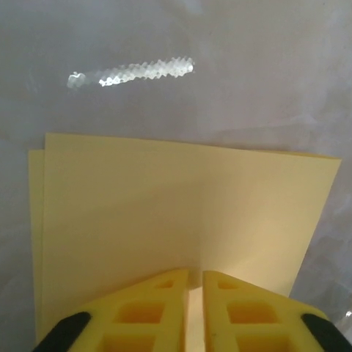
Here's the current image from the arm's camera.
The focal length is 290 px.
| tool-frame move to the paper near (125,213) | 2 cm to the left / 3 cm up / 1 cm back |
